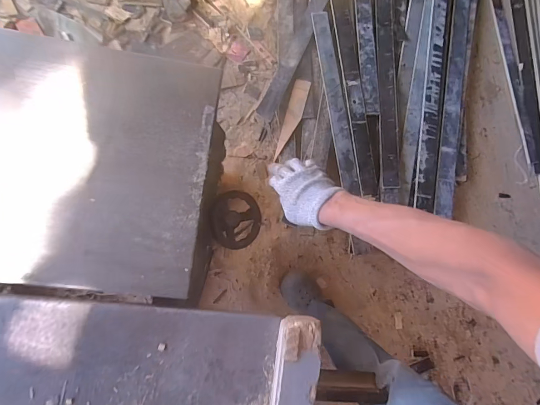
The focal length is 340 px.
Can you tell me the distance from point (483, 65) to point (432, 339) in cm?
124.2

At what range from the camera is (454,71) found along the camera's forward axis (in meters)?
1.355

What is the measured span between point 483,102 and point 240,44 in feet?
3.661

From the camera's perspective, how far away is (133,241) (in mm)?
554

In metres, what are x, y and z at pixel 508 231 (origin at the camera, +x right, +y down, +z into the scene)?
(1.069, 0.131, 1.453)

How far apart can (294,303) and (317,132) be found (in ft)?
2.107

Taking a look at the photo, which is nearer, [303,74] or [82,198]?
[82,198]

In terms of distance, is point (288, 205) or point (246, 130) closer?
point (288, 205)

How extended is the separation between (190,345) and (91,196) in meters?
0.282

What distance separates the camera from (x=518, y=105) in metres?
1.477

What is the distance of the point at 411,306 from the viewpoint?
1.358 m

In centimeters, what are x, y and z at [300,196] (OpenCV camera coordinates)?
(5.0, -1.0, 53.7)

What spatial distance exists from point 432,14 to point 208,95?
48.77 inches

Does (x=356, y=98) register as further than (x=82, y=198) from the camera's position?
Yes

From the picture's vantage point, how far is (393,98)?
1271mm

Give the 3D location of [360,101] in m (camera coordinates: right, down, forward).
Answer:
(0.349, -0.389, 1.285)

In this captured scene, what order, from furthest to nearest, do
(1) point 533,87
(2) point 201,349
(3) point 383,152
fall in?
1. (1) point 533,87
2. (3) point 383,152
3. (2) point 201,349

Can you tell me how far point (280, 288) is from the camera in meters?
1.247

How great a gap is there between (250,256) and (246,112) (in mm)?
561

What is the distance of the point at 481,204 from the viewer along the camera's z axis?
1.437 metres

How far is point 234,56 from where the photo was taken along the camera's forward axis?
1.363 metres

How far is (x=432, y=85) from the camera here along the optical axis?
132.2cm

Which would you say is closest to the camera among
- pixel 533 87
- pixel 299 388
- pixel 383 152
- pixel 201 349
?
pixel 299 388
